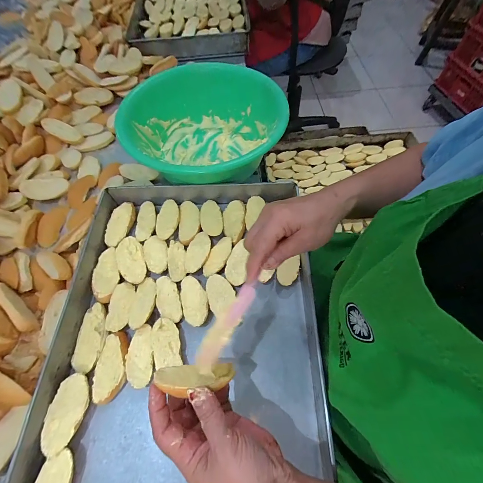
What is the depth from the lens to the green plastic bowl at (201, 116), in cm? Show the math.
Edge pixels: (114, 122), (288, 122)
True size across the view ≈ 34.6 cm
Size in pixels = 288 − 114 = 174 px
Focal length ≈ 250 px
Depth = focal length × true size ÷ size in pixels = 250 × 34.6 ÷ 174 = 49.7 cm
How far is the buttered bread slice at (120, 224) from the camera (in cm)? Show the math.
Edge pixels: (130, 202), (109, 247)
True size across the view ≈ 9.2 cm
Size in pixels = √((130 − 109)² + (247 − 202)²) = 50 px
Depth = focal length × true size ÷ size in pixels = 250 × 9.2 ÷ 50 = 46.0 cm
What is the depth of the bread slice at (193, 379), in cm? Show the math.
Edge pixels: (153, 382), (235, 373)
True size across the view ≈ 8.3 cm
Size in pixels = √((235 − 153)² + (382 − 373)²) = 82 px
Depth = focal length × true size ÷ size in pixels = 250 × 8.3 ÷ 82 = 25.3 cm
